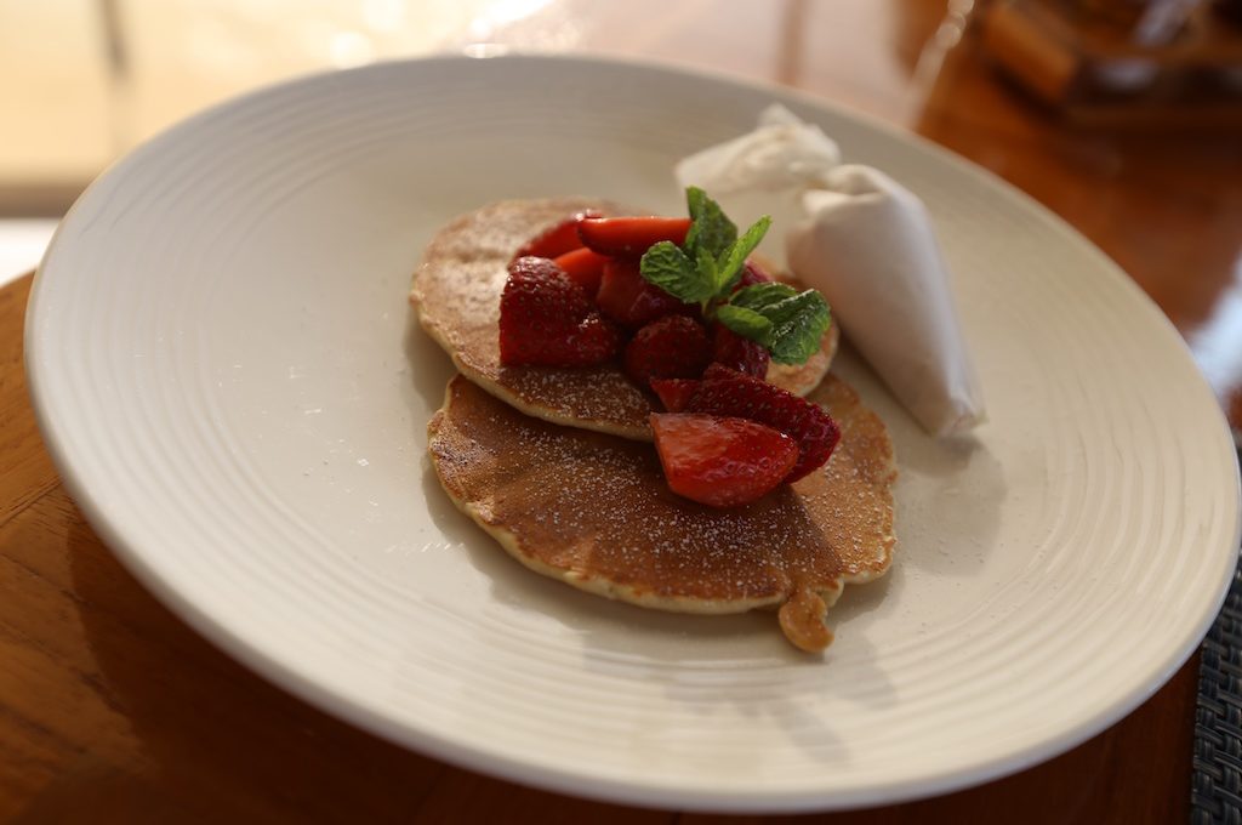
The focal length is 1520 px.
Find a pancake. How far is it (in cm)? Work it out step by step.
Pixel: (659, 528)
Endpoints: (438, 476), (889, 551)
Size in the image = sqrt((889 - 438)^2 + (551 - 476)^2) = 457 px
Physical size ≈ 10.4 cm
Depth = focal length * physical size / size in the image = 1520 * 10.4 / 457 = 34.6 cm
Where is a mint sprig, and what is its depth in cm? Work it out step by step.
Pixel: (722, 273)
Endpoints: (662, 242), (819, 348)
Size in the image = sqrt((819 - 662)^2 + (348 - 242)^2) = 189 px
Physical size ≈ 4.6 cm
Depth = focal length * physical size / size in the image = 1520 * 4.6 / 189 = 37.0 cm
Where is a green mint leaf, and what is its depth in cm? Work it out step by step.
Pixel: (787, 319)
Endpoints: (746, 288), (819, 346)
Size in the image = sqrt((819 - 746)^2 + (346 - 288)^2) = 93 px
Physical size ≈ 2.3 cm
Depth = focal length * physical size / size in the image = 1520 * 2.3 / 93 = 37.6 cm
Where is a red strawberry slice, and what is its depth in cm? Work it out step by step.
Pixel: (769, 413)
Endpoints: (704, 377), (835, 447)
Size in the image = sqrt((835 - 704)^2 + (447 - 377)^2) = 149 px
Physical size ≈ 3.4 cm
Depth = focal length * physical size / size in the image = 1520 * 3.4 / 149 = 34.7 cm
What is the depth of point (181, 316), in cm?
35.2
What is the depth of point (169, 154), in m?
0.385
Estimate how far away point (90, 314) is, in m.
0.337
